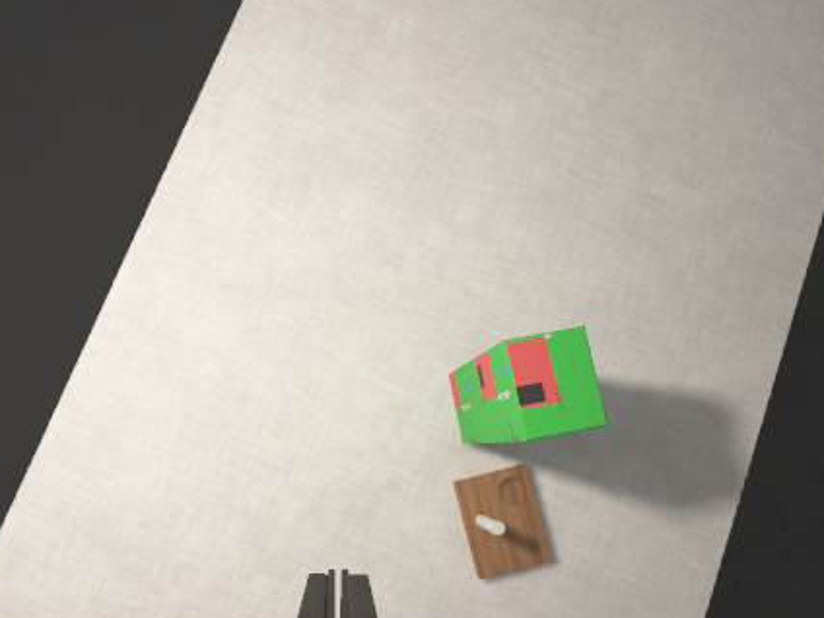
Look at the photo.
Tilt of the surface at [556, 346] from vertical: 90°
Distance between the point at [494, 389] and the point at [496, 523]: 112 millimetres
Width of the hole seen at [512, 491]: 23 millimetres
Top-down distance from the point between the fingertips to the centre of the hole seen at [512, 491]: 146 millimetres
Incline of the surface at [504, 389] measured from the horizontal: 90°
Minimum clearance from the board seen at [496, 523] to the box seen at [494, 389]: 25 millimetres
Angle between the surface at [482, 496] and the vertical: 90°
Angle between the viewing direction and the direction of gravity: 14°
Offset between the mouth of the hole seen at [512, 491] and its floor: 6 millimetres
